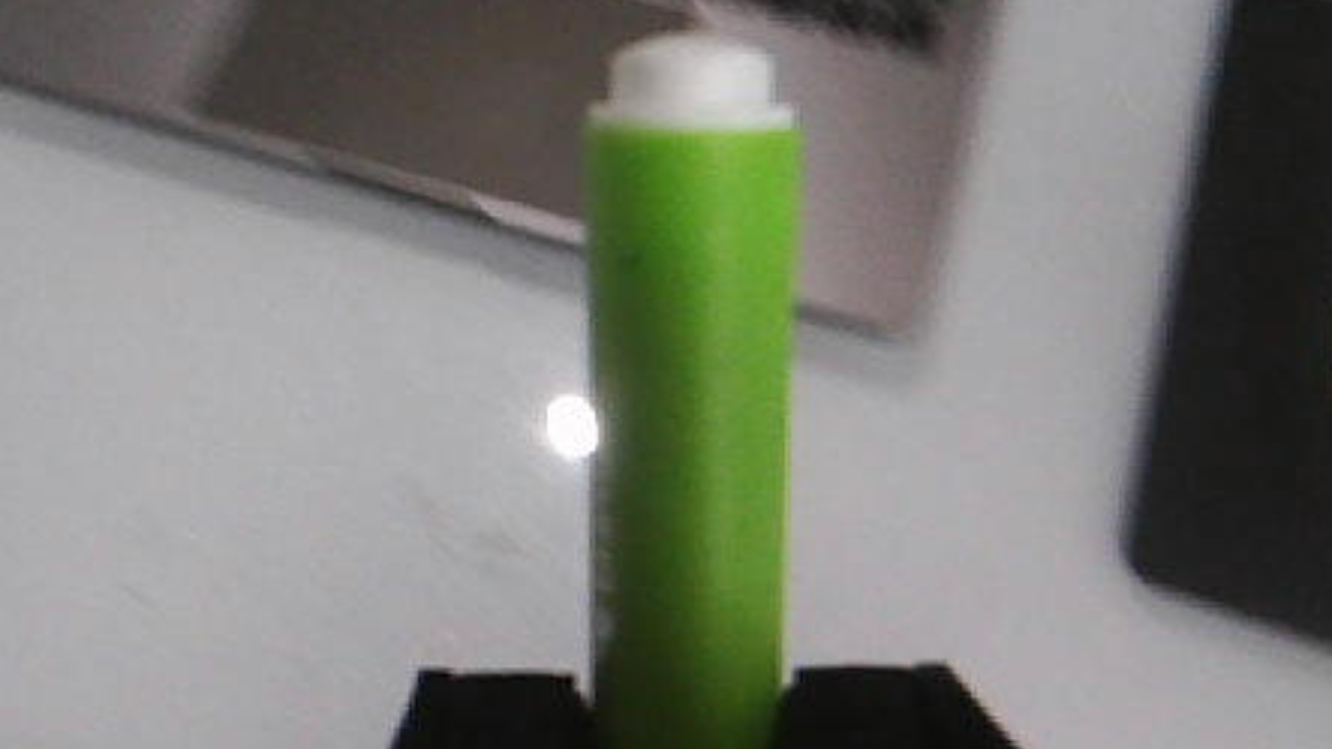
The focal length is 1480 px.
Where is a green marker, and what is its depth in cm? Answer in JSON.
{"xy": [693, 148], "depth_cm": 9.2}
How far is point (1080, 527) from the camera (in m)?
0.382
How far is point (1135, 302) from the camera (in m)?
0.414
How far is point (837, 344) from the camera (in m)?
0.408
